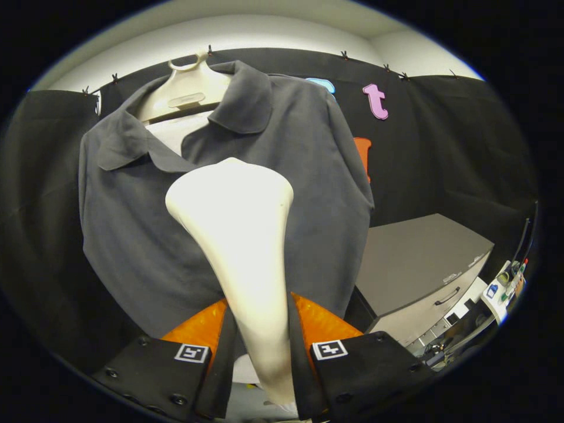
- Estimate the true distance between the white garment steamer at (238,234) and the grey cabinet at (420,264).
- about 16.3 inches
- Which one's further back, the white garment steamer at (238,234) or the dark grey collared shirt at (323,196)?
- the dark grey collared shirt
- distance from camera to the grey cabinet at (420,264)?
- about 12.8 inches
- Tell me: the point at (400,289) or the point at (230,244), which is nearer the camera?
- the point at (230,244)
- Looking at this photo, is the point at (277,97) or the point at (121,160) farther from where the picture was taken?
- the point at (277,97)
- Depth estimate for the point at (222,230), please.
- about 4.4 inches
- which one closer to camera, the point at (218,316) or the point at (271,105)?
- the point at (218,316)
